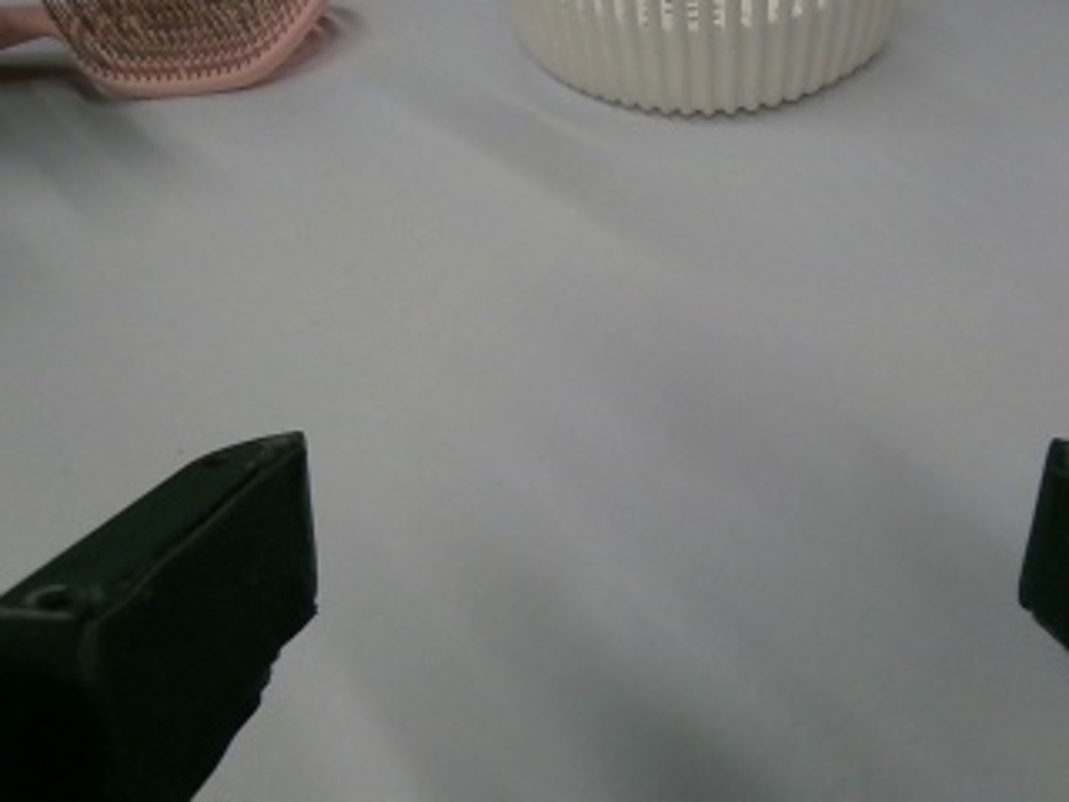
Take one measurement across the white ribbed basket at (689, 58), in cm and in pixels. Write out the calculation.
Actual span ~ 11.9 cm
Edges: (532, 56), (873, 56)
Apparent span = 873 - 532 = 341 px
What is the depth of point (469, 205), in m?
0.233
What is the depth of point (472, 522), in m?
0.164
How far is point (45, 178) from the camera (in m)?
0.284
